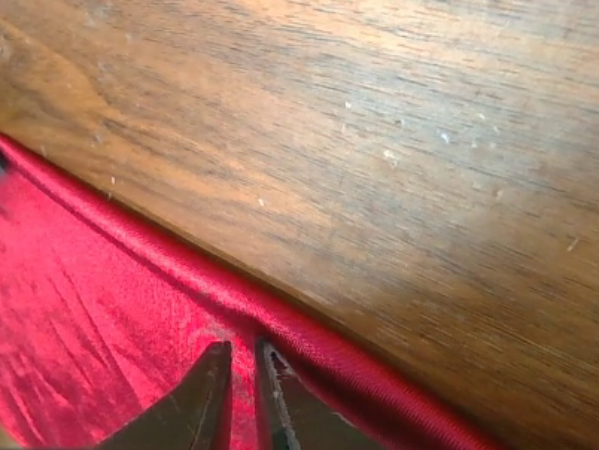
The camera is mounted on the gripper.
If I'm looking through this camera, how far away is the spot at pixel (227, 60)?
About 5.0 inches.

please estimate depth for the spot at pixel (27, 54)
About 7.3 inches.

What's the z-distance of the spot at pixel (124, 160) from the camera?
About 6.6 inches.

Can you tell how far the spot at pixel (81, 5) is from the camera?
About 6.2 inches.

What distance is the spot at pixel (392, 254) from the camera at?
About 4.5 inches.

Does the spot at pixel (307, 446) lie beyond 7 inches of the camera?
No.

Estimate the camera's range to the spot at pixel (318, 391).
About 4.2 inches.

